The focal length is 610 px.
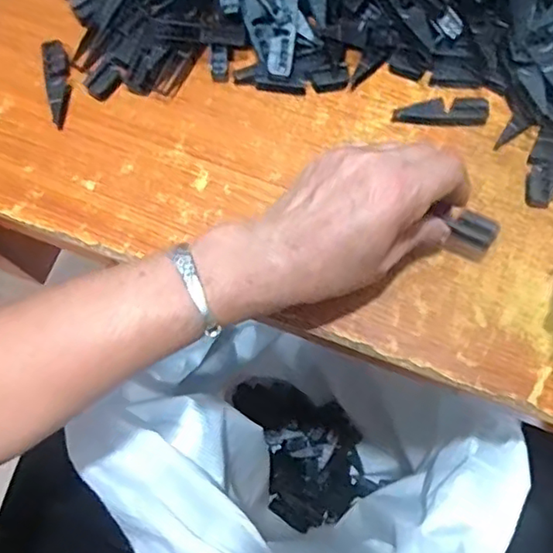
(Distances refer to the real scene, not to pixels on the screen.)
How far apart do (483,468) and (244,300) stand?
10.36 inches

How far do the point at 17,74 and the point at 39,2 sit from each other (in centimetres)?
6.4

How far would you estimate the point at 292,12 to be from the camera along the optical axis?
43.8 centimetres

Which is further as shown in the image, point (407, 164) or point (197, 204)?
point (197, 204)

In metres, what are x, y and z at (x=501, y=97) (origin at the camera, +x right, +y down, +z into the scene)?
(0.160, -0.126, 0.440)

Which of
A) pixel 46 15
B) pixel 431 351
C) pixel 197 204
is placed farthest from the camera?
pixel 46 15

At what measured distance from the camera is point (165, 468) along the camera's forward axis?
429 millimetres

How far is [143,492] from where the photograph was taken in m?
0.425

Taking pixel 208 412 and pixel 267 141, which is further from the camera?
pixel 208 412

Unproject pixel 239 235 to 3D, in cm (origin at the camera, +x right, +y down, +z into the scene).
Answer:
(-2.0, -2.1, 33.1)

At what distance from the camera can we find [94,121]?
1.479 ft

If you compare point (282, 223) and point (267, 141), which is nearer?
point (282, 223)

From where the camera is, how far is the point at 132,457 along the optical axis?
1.436 ft

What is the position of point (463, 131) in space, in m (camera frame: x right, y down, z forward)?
(0.132, -0.101, 0.434)

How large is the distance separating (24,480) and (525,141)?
477 mm

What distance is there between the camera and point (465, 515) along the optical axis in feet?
1.477

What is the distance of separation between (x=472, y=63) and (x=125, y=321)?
0.302 metres

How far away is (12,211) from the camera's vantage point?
0.427m

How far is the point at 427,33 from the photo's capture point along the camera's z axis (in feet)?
1.366

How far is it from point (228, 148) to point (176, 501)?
0.822 ft

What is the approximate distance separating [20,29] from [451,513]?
1.624ft

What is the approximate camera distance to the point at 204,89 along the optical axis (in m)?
0.451

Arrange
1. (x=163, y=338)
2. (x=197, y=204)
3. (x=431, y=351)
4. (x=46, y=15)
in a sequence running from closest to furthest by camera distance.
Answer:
(x=163, y=338) < (x=431, y=351) < (x=197, y=204) < (x=46, y=15)
